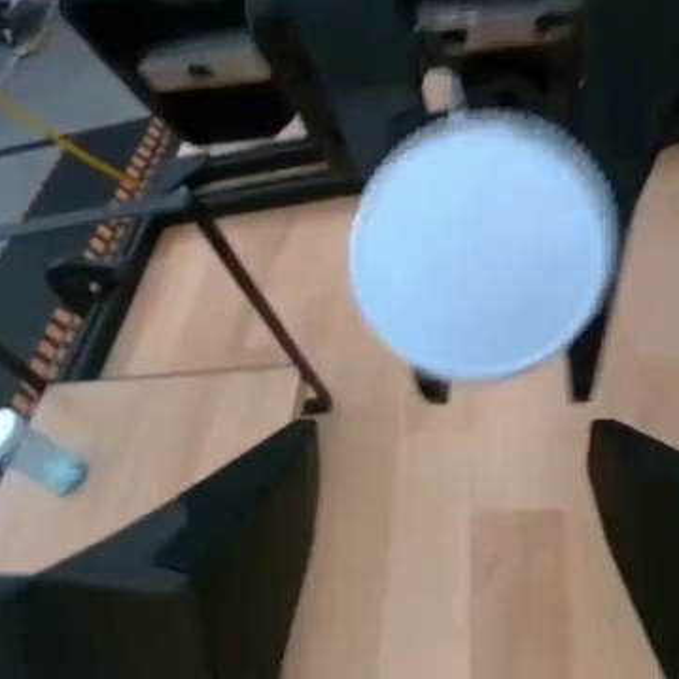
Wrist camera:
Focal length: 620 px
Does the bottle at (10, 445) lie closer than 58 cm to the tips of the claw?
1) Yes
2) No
1
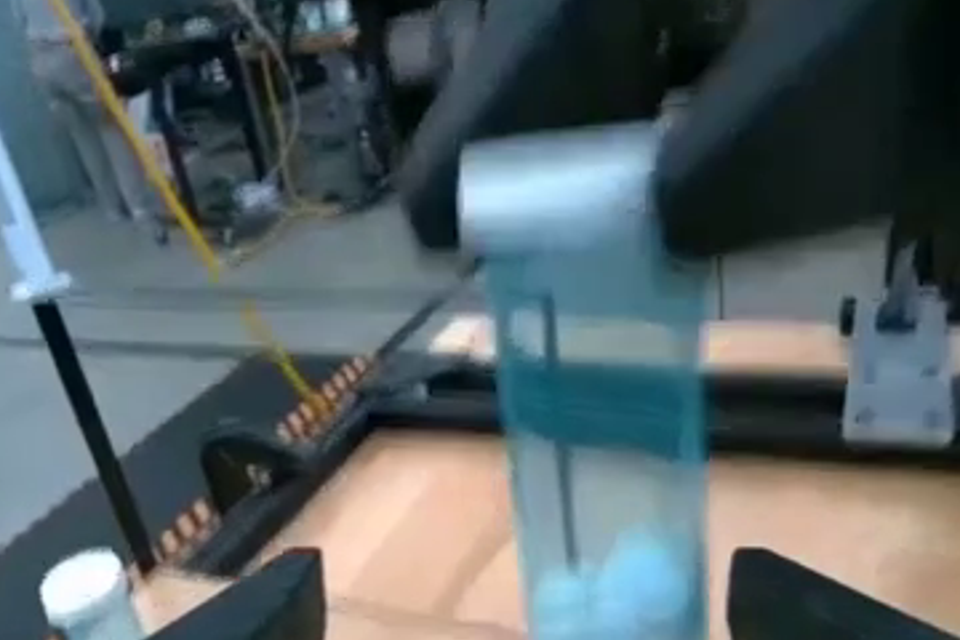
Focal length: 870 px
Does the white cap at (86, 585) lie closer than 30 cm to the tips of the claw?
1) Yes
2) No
1
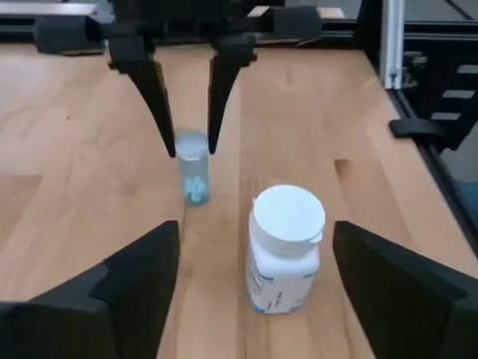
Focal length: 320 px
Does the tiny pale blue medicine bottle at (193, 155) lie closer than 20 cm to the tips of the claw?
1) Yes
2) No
1
